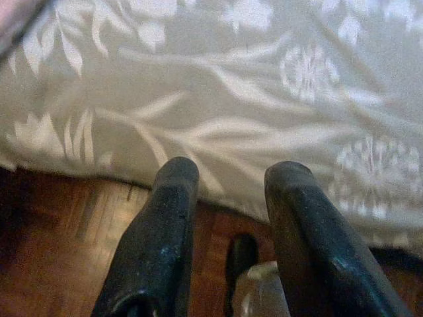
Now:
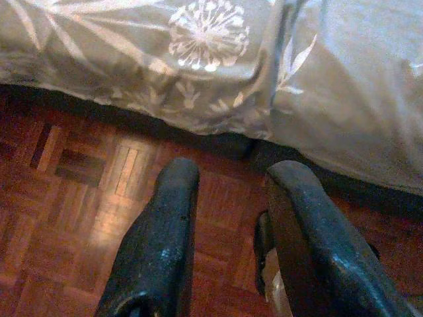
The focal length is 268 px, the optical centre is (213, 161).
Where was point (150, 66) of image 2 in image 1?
hidden
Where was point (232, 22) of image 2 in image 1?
[406, 165]
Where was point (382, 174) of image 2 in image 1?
out of view
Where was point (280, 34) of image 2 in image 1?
out of view
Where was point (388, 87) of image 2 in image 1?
out of view
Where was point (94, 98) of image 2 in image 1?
hidden
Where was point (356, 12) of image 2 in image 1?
out of view
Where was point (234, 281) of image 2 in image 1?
out of view
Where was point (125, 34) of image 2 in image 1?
hidden
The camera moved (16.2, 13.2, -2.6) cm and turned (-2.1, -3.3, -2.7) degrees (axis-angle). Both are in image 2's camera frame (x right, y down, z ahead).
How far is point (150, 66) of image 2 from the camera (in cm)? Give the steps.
In image 1: hidden, so can't triangulate
Depth by eye: about 26.9 cm
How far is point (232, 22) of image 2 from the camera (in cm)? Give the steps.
In image 1: (406, 165)
Lens distortion: small
Without the rotation = (406, 165) rotated by (2.1, 3.3, 2.7) degrees = (430, 165)
Parallax in x = 430 - 232 = 198 px
Pixels from centre = 430 - 213 = 217 px
Depth = (focal length * move right - pixels from centre * move ahead) / parallax = (268 * 16.2 - 217 * (-2.6)) / 198 = (4341.6 - (-564.2)) / 198 = 4905.8 / 198 = 24.8 cm
